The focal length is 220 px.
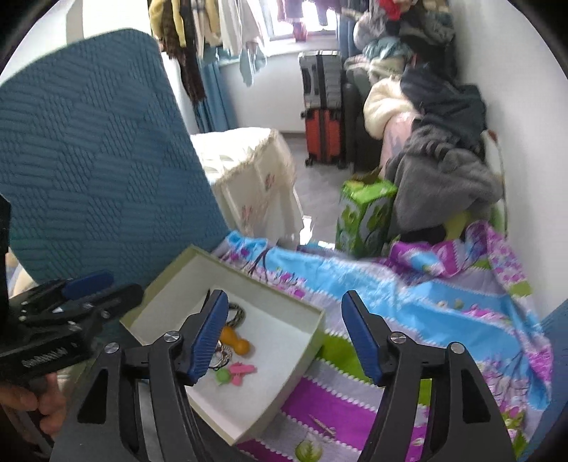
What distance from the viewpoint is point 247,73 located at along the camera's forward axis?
4.027 feet

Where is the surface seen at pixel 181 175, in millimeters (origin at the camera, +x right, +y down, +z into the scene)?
(-174, -107, 339)

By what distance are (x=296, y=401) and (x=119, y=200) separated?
0.376m

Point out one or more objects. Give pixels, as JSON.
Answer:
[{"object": "back window", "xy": [310, 18]}]

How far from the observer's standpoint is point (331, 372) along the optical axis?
25.8 cm

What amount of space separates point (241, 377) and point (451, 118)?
35.73 inches

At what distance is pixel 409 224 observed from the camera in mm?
570

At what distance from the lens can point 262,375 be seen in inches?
10.77

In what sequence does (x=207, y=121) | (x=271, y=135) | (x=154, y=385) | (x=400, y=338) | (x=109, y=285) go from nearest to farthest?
(x=154, y=385) → (x=400, y=338) → (x=109, y=285) → (x=271, y=135) → (x=207, y=121)

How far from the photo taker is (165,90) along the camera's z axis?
0.261 metres

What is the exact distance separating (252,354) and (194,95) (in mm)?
1645

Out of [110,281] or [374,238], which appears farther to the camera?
[374,238]

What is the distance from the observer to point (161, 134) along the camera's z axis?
28.2 centimetres

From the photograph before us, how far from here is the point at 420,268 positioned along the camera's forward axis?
1.598 ft

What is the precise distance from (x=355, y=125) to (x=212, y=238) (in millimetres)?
1160

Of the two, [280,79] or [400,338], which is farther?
[280,79]

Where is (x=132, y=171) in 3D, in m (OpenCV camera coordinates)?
(-0.222, -0.098, 0.257)

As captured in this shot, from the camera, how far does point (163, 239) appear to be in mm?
329
